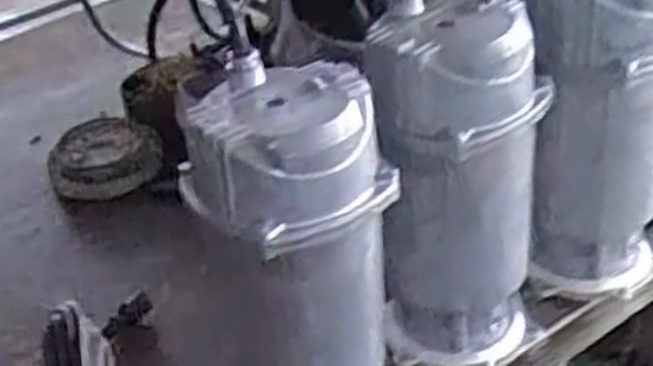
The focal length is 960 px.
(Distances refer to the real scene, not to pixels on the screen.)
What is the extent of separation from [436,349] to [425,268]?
0.114 m

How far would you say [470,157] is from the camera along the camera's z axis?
0.697 meters

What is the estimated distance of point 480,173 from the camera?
70.8 centimetres

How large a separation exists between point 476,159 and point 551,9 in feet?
0.519

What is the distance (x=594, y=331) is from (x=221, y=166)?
463mm

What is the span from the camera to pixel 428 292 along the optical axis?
2.588 ft

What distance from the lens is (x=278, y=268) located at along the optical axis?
0.642 meters

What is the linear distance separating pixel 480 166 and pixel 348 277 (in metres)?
0.132

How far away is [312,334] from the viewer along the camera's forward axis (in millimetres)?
680

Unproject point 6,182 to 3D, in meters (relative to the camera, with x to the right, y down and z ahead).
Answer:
(-0.408, -0.001, 1.197)

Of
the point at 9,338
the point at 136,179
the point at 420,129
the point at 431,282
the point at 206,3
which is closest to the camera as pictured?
the point at 420,129

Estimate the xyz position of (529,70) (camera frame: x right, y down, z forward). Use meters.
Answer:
(0.146, -0.082, 0.718)

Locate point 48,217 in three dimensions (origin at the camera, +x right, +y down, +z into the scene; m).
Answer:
(-0.325, 0.040, 1.100)

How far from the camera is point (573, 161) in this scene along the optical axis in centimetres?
82.7

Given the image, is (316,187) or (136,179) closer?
(316,187)

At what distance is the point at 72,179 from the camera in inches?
46.05

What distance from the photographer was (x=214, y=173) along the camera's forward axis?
0.616 metres

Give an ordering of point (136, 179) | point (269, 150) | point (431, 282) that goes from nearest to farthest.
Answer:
point (269, 150), point (431, 282), point (136, 179)

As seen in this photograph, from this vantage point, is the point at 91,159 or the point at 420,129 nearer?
the point at 420,129

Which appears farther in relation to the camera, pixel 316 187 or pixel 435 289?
pixel 435 289

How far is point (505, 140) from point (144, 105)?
0.560m

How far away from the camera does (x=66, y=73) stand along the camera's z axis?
4.737ft

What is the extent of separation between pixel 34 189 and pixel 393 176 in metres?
0.669
